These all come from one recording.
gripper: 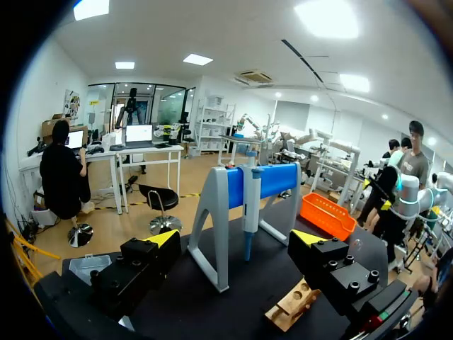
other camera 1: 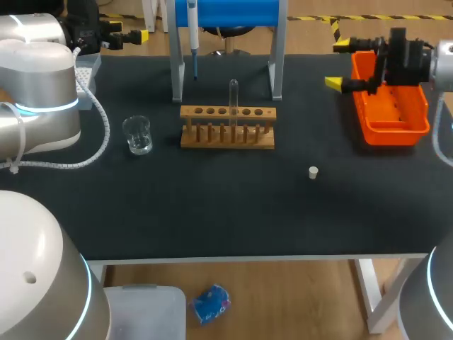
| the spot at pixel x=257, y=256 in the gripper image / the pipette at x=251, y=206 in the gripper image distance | 24.3 centimetres |
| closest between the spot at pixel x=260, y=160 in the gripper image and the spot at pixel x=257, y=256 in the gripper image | the spot at pixel x=257, y=256 in the gripper image |
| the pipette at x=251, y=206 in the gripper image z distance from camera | 25.7 centimetres |
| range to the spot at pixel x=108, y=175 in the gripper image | 211.9 centimetres |
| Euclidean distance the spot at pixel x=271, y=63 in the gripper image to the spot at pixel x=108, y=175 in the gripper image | 401.4 centimetres |
